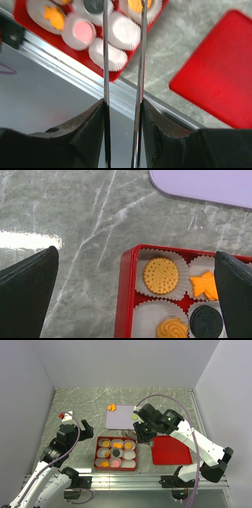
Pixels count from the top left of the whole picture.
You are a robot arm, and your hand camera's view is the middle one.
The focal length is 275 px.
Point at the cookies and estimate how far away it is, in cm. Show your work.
Pixel: (161, 275)
Edge pixels: (160, 256), (160, 295)
Span in pixels = 295 − 256 = 39 px
True span ≈ 4.9 cm
Depth = focal length × true span ÷ span in pixels = 275 × 4.9 ÷ 39 = 34.6 cm
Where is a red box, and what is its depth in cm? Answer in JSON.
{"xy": [124, 319], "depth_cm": 30.1}
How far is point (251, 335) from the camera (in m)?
0.10
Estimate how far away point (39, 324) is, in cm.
12.6
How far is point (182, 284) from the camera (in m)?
0.36
